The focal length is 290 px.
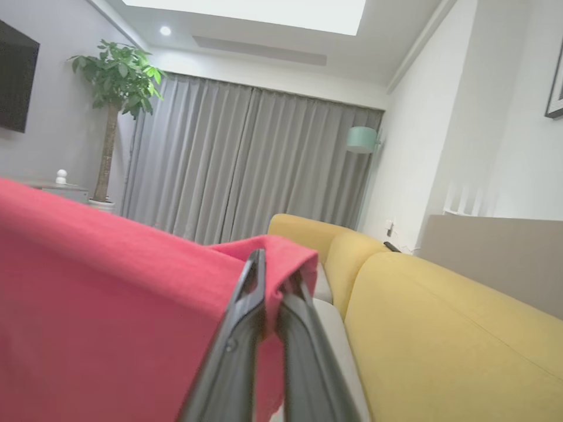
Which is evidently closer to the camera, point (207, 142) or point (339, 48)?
point (339, 48)

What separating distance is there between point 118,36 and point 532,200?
389.2 cm

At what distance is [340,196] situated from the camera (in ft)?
11.490

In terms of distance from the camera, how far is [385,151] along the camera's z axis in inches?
112.68

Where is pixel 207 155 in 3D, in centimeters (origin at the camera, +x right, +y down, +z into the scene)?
(-92.8, -68.8, 362.3)

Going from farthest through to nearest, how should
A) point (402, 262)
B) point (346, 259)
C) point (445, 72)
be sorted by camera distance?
point (445, 72), point (346, 259), point (402, 262)

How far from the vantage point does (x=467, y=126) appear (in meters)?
1.537

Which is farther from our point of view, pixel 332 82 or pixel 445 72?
pixel 332 82

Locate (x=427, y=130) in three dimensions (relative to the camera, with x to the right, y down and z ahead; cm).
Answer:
(89.5, -48.8, 184.6)

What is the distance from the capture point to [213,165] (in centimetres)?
361.4

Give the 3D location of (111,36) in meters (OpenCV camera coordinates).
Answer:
(-1.794, -1.847, 3.055)

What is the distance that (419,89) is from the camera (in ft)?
7.379

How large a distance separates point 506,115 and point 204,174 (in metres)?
2.977

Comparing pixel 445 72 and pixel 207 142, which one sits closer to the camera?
pixel 445 72

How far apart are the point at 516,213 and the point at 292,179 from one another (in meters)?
2.476

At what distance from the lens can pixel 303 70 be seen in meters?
3.518

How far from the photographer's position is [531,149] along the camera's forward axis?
1.282 metres

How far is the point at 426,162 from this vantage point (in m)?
1.734

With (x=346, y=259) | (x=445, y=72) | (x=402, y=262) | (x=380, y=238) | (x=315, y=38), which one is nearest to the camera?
(x=402, y=262)

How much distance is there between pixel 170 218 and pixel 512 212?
337.9 cm

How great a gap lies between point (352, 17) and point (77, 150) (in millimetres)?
2822

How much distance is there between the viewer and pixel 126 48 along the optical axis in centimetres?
289.4

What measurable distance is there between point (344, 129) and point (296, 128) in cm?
56.5
